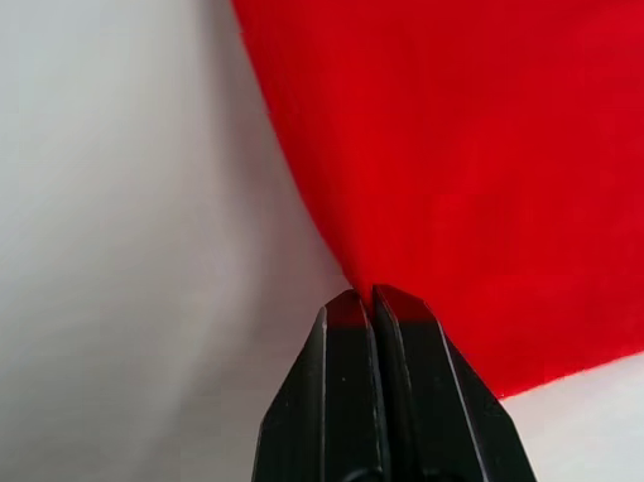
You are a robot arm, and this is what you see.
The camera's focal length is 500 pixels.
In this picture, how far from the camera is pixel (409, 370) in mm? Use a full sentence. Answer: Pixel (409, 370) has a depth from the camera of 65 millimeters.
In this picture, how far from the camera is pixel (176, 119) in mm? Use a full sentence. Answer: Pixel (176, 119) has a depth from the camera of 122 millimeters.
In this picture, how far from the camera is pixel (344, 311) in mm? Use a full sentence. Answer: Pixel (344, 311) has a depth from the camera of 78 millimeters.
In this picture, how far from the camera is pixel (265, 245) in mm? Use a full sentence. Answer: Pixel (265, 245) has a depth from the camera of 112 millimeters.
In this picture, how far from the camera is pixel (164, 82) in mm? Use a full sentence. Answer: Pixel (164, 82) has a depth from the camera of 126 millimeters.
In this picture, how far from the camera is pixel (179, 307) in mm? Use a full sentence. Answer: Pixel (179, 307) has a depth from the camera of 104 millimeters.
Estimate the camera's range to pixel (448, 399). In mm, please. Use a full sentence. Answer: As far as I can tell, pixel (448, 399) is 62 millimeters from the camera.
